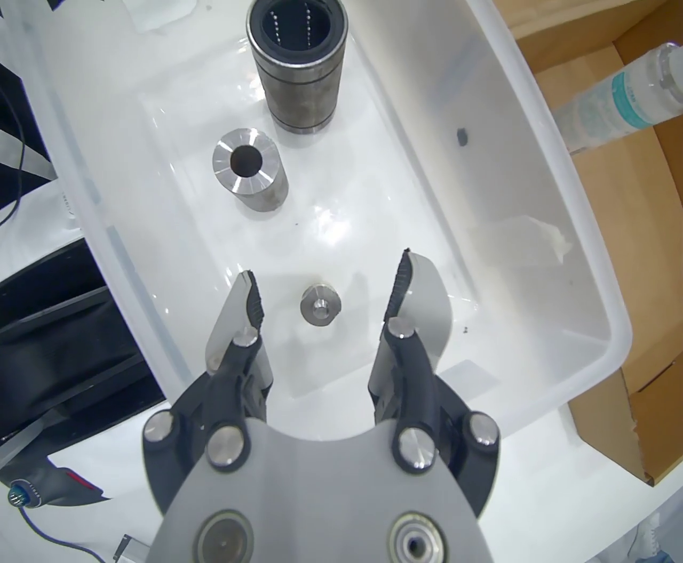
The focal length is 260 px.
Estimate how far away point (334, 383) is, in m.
0.203
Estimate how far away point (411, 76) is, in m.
0.162
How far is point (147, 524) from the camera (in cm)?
47.8
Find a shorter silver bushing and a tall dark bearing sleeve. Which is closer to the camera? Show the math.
Shorter silver bushing: pixel (247, 176), depth ≈ 14.5 cm
Tall dark bearing sleeve: pixel (299, 65), depth ≈ 12.2 cm
Compare the depths: 12.2 < 14.5
Closer: tall dark bearing sleeve
